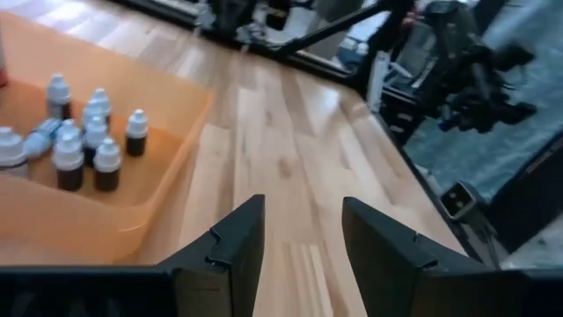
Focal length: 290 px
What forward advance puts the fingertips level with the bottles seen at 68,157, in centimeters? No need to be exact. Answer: The bottles seen at 68,157: 10 cm.
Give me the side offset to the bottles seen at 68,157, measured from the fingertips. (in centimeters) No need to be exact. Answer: For the bottles seen at 68,157: 17 cm to the left.
